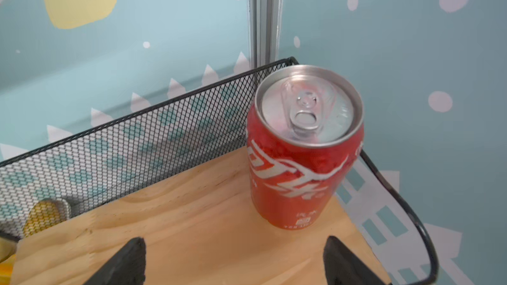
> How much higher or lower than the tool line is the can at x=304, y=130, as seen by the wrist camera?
4.1 cm up
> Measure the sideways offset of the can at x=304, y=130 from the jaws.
3.5 cm to the right
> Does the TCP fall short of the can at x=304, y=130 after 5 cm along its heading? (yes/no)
no
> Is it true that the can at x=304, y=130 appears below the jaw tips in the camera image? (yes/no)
no
